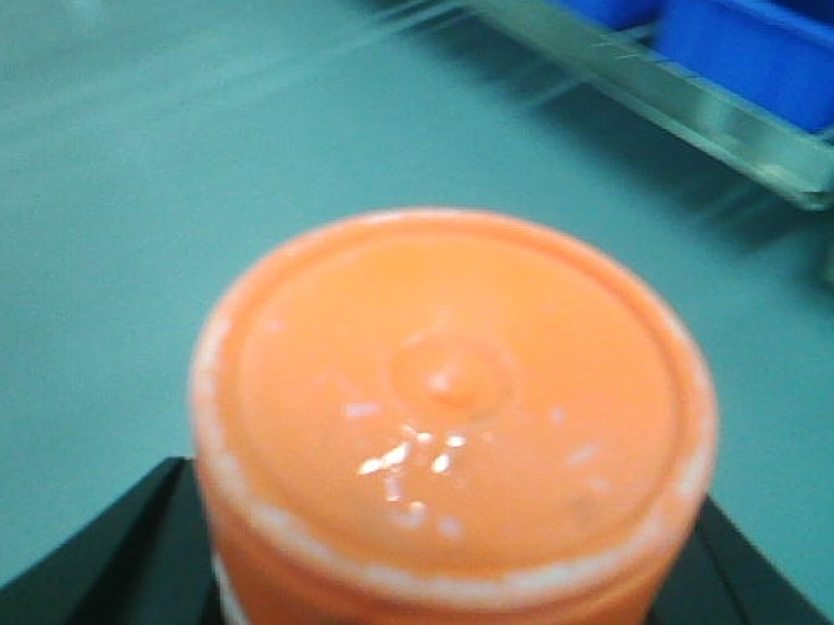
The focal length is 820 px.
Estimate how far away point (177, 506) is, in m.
0.103
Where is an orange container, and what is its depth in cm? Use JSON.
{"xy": [452, 410], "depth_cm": 8.3}
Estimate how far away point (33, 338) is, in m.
1.469
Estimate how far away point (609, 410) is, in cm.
8.4
